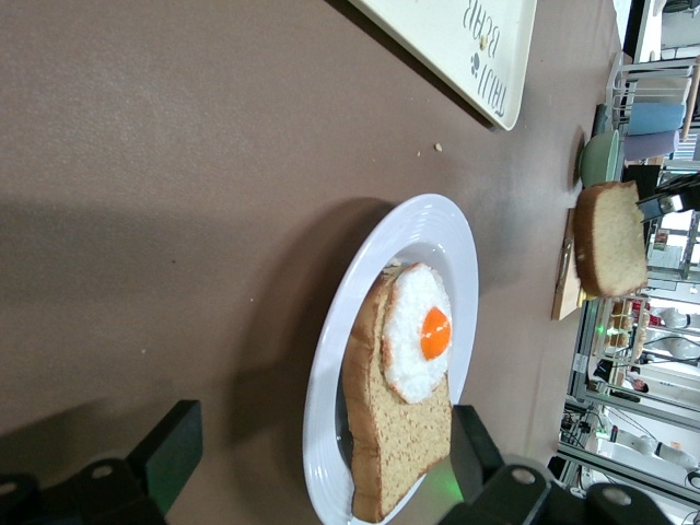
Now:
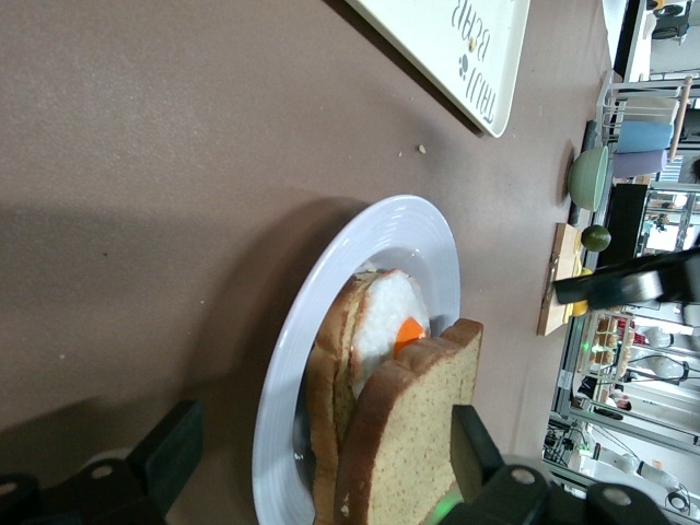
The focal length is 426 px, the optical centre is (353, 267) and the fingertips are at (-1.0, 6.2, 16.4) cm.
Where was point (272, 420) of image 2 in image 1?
[319, 402]
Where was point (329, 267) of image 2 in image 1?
[363, 265]
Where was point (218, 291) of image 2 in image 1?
[264, 289]
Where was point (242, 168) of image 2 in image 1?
[281, 178]
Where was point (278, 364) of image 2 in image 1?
[323, 352]
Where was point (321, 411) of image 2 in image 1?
[357, 395]
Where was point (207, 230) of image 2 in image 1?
[254, 235]
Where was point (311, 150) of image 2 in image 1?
[340, 156]
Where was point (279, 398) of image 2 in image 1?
[324, 383]
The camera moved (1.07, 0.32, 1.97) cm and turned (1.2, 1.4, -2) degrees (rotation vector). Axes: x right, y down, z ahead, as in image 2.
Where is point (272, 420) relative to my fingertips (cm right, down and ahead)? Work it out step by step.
Match in image 1: (319, 402)
Lens distortion: small
Without the rotation = (319, 402) rotated by (-1.2, -1.4, 2) degrees = (303, 411)
Shift in x = 303 - 272 = 31 px
Pixels from centre = 303 - 353 = -50 px
Depth = (focal length * move right - pixels from centre * move ahead) / shift = (426 * 1.07 - (-50) * 1.97) / 31 = (455.82 - (-98.5)) / 31 = 554.32 / 31 = 17.9 cm
Right of the camera = (x - centre x) * depth / focal length = (272 - 353) * 17.9 / 426 = -3.4 cm
Down from the camera = (y - centre y) * depth / focal length = (420 - 267) * 17.9 / 426 = 6.4 cm
From the fingertips = (right, down, depth) - fingertips = (-3.4, 6.4, 17.9) - (-1.0, 6.2, 16.4) = (-2.4, 0.2, 1.5) cm
Between the fingers? maybe
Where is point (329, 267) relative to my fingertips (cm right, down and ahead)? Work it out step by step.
Match in image 1: (363, 265)
Lens distortion: small
Without the rotation = (363, 265) rotated by (-1.2, -1.4, 2) degrees = (352, 274)
Shift in x = 352 - 329 = 23 px
Pixels from centre = 352 - 353 = -1 px
Depth = (focal length * move right - pixels from centre * move ahead) / shift = (426 * 1.07 - (-1) * 1.97) / 23 = (455.82 - (-1.97)) / 23 = 457.79 / 23 = 19.9 cm
Right of the camera = (x - centre x) * depth / focal length = (329 - 353) * 19.9 / 426 = -1.1 cm
Down from the camera = (y - centre y) * depth / focal length = (267 - 267) * 19.9 / 426 = 0.0 cm
From the fingertips = (right, down, depth) - fingertips = (-1.1, 0.0, 19.9) - (-1.0, 6.2, 16.4) = (-0.1, -6.2, 3.5) cm
Between the fingers? no
